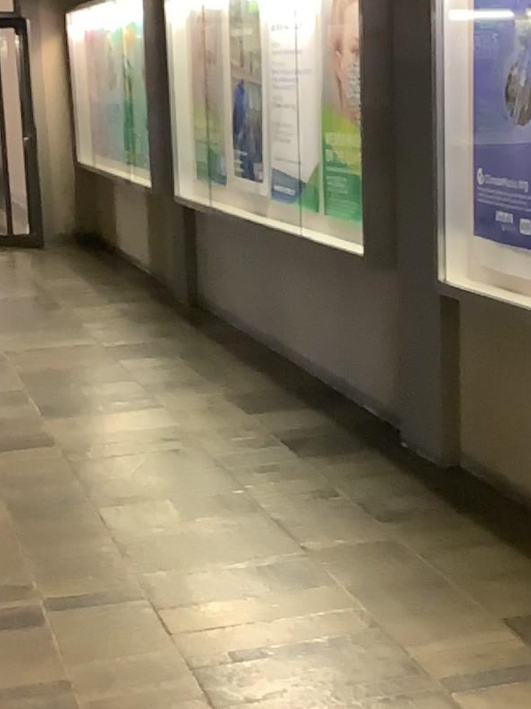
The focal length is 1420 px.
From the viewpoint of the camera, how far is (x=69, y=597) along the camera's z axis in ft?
14.2

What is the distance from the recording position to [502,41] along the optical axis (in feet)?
15.3

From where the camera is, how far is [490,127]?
4.79 meters

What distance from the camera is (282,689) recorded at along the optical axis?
363 centimetres

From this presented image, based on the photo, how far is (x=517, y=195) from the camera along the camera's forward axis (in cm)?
474

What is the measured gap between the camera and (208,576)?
447 cm

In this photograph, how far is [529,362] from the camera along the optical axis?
4.96m
